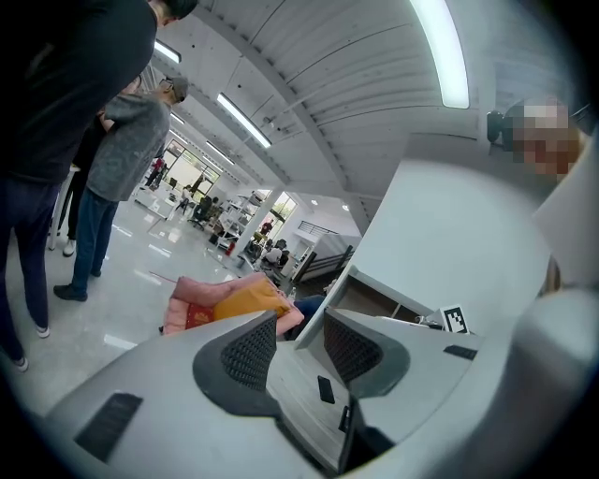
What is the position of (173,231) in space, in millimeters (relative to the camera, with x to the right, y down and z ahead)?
(-3005, -213, 2734)

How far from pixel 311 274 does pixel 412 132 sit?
4.669 meters

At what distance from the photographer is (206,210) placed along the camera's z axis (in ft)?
14.079

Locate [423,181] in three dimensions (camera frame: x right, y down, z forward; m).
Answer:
(0.910, -0.435, 0.791)

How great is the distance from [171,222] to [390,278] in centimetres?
473.9

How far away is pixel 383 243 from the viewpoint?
0.817 metres

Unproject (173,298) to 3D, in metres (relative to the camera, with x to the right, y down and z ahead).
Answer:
(-0.856, 0.401, 0.736)

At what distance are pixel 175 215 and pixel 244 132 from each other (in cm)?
341.8

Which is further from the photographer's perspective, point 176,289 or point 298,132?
point 298,132

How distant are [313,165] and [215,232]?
3.849 metres

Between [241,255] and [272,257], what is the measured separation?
133.2 cm

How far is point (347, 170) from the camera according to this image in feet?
7.422

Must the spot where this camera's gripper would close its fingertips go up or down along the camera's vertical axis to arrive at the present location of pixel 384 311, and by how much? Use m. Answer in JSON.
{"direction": "down", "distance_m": 0.336}

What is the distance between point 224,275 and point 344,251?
188.52 inches

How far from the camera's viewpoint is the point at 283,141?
8.213ft

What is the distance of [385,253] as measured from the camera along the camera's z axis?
78.2cm

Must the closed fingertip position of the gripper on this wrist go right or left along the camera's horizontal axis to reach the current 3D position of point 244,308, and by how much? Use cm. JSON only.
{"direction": "left", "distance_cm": 36.7}

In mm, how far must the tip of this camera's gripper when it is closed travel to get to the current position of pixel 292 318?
867

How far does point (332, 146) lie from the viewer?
1954 mm

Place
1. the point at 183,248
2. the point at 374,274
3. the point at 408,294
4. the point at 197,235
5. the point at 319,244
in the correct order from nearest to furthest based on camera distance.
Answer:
the point at 408,294
the point at 374,274
the point at 183,248
the point at 197,235
the point at 319,244

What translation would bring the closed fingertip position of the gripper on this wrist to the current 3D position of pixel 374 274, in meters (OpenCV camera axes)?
(0.439, 0.149, 0.653)

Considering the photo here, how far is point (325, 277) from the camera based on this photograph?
18.407 ft

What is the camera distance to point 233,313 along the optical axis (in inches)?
32.54

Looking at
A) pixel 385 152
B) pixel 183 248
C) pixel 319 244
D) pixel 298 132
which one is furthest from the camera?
pixel 319 244

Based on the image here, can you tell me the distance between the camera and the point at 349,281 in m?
0.805

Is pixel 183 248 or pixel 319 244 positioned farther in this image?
pixel 319 244

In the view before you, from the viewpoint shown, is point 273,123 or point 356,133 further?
point 273,123
